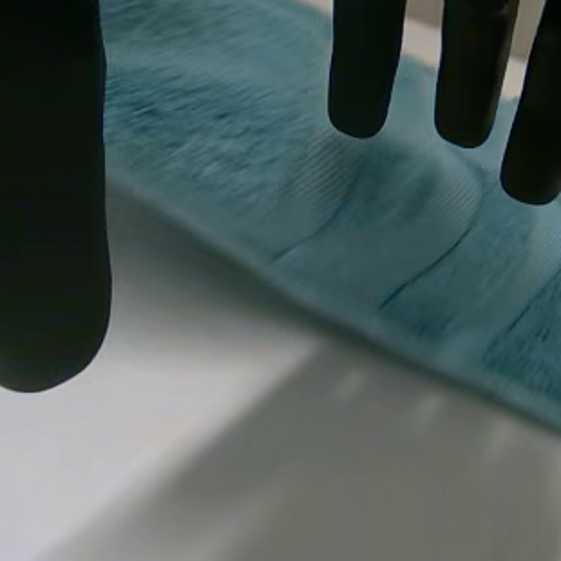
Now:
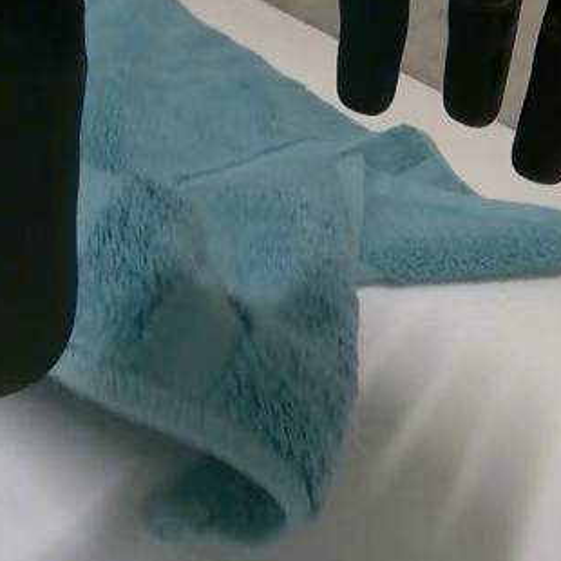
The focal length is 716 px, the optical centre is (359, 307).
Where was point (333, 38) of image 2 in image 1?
hidden
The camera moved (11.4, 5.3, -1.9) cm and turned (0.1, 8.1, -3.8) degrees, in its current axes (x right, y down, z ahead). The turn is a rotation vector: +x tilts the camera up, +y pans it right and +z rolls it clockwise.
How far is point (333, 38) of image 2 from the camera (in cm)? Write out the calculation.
In image 1: hidden, so can't triangulate
Depth ≈ 69.4 cm
